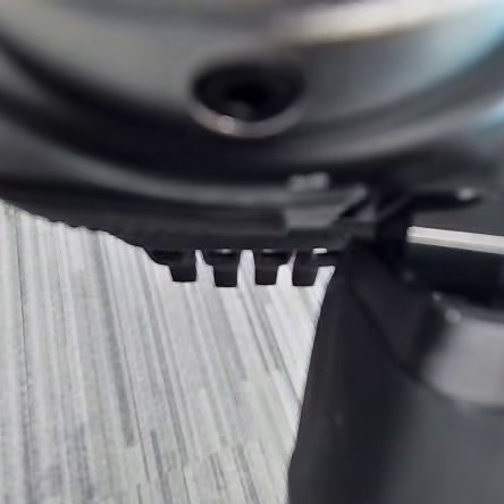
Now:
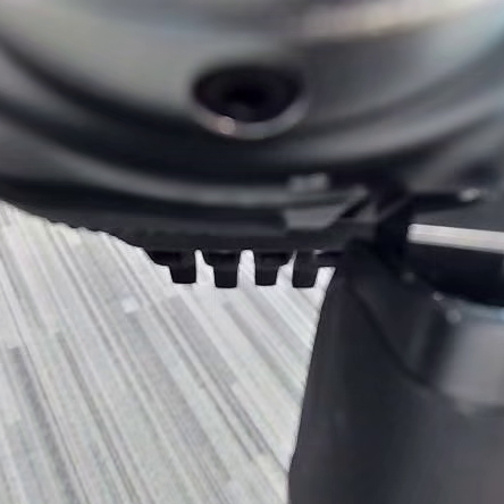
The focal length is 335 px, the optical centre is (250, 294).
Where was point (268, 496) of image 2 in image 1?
[276, 404]
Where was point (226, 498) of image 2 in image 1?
[240, 392]
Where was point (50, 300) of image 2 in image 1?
hidden
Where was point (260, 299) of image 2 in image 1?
hidden
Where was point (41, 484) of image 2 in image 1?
[92, 324]
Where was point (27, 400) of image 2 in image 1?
[93, 255]
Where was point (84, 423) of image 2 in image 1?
[136, 290]
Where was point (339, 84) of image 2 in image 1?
on the gripper
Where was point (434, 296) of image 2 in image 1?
on the gripper
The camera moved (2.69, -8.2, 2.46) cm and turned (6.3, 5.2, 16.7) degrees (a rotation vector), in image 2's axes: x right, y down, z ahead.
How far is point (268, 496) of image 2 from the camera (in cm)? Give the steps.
Match in image 1: (276, 404)
Lens distortion: small
Corrected for the turn = (276, 404) rotated by (-6.3, -5.2, -16.7) degrees = (283, 437)
Disparity in y = 437 − 496 = -59 px
Pixels from centre = 437 − 294 = 143 px
Depth = (focal length × move down − pixels from centre × move ahead) / disparity = (335 × (-8.2) − 143 × 2.46) / (-59) = (-2747 − 351.78) / (-59) = -3098.78 / (-59) = 52.5 cm
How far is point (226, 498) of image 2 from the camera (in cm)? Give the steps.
Match in image 1: (240, 392)
Lens distortion: small
Corrected for the turn = (240, 392) rotated by (-6.3, -5.2, -16.7) degrees = (244, 437)
Disparity in y = 437 − 498 = -61 px
Pixels from centre = 437 − 294 = 143 px
Depth = (focal length × move down − pixels from centre × move ahead) / disparity = (335 × (-8.2) − 143 × 2.46) / (-61) = (-2747 − 351.78) / (-61) = -3098.78 / (-61) = 50.8 cm
